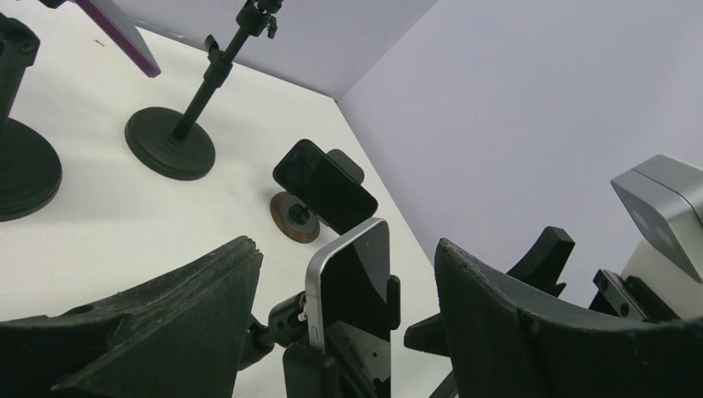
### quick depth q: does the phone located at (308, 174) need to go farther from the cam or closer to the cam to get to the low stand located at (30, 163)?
closer

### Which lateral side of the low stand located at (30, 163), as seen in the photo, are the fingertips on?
right

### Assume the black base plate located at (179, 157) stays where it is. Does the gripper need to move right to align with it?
nope

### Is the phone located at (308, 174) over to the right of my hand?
nope

